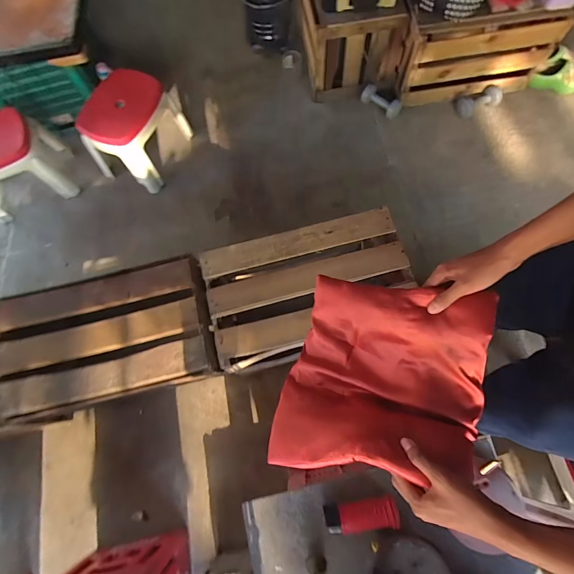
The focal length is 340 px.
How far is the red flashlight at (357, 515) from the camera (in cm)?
74.5
